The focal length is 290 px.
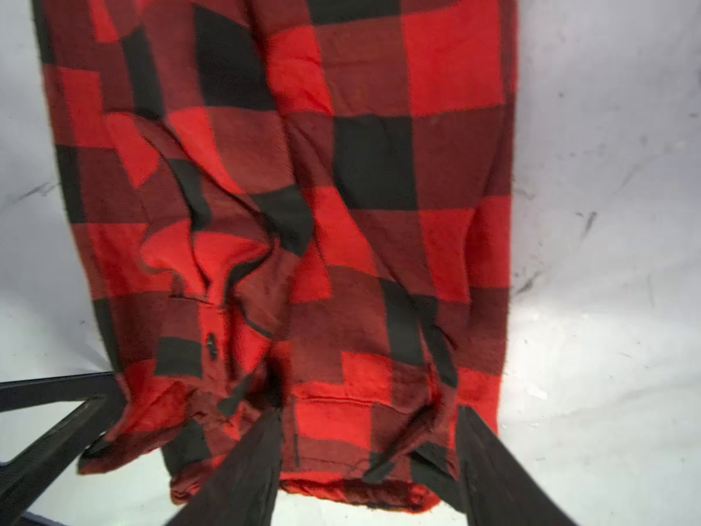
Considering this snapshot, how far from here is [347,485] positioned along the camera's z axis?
175 mm

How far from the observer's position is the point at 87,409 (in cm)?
16.4

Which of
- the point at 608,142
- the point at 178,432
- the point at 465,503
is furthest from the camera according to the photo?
the point at 178,432

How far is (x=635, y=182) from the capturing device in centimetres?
12.3

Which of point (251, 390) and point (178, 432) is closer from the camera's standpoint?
point (251, 390)

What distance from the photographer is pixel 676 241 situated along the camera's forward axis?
122 millimetres

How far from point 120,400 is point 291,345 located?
0.107 metres

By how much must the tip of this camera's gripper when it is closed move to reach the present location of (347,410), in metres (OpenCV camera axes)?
(-0.005, 0.020, 0.053)

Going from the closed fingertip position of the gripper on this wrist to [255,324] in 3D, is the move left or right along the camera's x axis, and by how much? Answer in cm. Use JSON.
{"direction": "left", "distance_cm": 4.7}

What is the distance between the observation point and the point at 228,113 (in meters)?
0.126

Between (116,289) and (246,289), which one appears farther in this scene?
(116,289)

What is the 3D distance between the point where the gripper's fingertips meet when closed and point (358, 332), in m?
0.054

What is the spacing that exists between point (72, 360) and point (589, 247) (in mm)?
343

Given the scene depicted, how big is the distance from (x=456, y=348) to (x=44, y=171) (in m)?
0.280

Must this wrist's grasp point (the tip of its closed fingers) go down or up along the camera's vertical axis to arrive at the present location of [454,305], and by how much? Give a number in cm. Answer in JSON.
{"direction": "up", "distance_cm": 3.1}

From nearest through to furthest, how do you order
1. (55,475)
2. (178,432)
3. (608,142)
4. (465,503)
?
(465,503) < (608,142) < (55,475) < (178,432)

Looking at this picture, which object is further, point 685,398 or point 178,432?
point 178,432

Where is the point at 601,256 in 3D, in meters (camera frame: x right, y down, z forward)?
(0.117, -0.003, 0.131)

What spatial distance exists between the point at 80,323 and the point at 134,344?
0.280 ft

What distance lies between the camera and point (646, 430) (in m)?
0.138

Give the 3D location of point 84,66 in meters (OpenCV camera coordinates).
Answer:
(-0.137, -0.095, 0.158)

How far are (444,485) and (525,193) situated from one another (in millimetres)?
142

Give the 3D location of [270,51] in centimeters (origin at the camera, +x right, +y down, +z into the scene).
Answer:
(-3.6, -9.0, 13.4)

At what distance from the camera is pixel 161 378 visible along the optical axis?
6.89 inches

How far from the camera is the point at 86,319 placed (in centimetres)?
22.2

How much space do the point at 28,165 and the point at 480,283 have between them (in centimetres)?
29.7

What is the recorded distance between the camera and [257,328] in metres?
0.139
